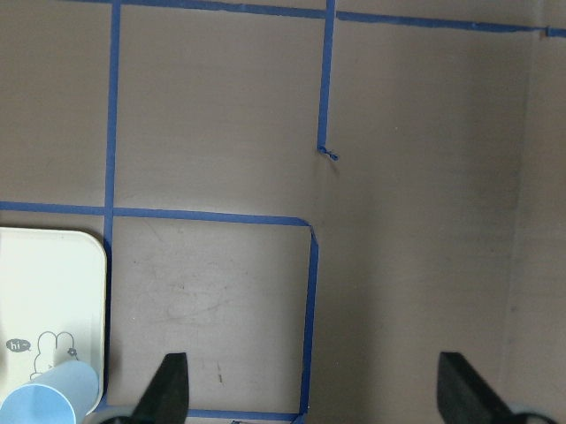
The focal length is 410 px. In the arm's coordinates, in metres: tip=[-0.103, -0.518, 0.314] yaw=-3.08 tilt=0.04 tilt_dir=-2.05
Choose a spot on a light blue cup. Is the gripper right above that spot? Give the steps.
Light blue cup: at (32, 399)
Spot straight below the gripper: (290, 243)
Offset right in the image ~ -0.279 m
Offset up in the image ~ -0.159 m
Image right, in the arm's axes = (cos(yaw), sin(yaw)) = (cos(-3.08), sin(-3.08)) = (-0.998, -0.062)
Image up, in the arm's axes = (-sin(yaw), cos(yaw)) = (0.062, -0.998)
Move = offset right * image right + offset up * image up = -0.279 * (-0.998, -0.062) + (-0.159) * (0.062, -0.998) = (0.269, 0.176) m
Target = tip + move = (-0.103, -0.518) + (0.269, 0.176) = (0.166, -0.342) m
Length of the move = sqrt(0.269**2 + 0.176**2) = 0.321 m
Lined up (within 0.02 m)? 0.321 >= 0.02, so no
